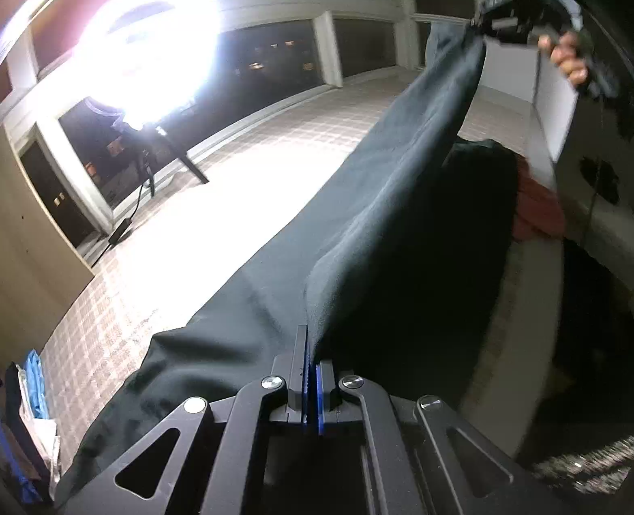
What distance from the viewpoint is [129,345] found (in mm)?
254

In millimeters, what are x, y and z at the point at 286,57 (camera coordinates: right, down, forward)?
(-93, -640, 605)

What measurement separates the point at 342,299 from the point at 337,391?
4.0 centimetres

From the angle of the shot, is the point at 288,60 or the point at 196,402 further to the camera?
the point at 288,60

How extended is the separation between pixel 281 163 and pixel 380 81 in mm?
729

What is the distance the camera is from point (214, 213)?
38.9 centimetres

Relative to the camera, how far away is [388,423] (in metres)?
0.054

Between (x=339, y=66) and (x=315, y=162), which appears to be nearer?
(x=315, y=162)

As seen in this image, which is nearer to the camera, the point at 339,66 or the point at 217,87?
the point at 217,87

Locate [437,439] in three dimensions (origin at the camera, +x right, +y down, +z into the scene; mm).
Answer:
(31, 45, 45)

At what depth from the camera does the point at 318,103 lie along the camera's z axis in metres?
0.672

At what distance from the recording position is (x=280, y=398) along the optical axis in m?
0.069

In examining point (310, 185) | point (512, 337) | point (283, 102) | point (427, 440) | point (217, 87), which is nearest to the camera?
point (427, 440)

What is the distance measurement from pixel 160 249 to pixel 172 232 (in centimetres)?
3.9

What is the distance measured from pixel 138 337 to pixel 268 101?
717mm

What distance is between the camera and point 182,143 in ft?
1.733

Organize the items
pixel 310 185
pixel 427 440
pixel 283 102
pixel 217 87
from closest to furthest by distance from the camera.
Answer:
pixel 427 440, pixel 310 185, pixel 217 87, pixel 283 102

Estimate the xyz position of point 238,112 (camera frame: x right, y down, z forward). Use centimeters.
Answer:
(-22.3, -41.9, 60.6)

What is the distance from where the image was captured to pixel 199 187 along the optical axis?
45.6 cm

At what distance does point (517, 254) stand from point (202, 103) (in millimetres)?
733

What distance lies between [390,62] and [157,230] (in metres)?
1.274

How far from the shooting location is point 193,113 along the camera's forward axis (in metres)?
0.509

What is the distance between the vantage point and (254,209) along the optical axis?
0.376m
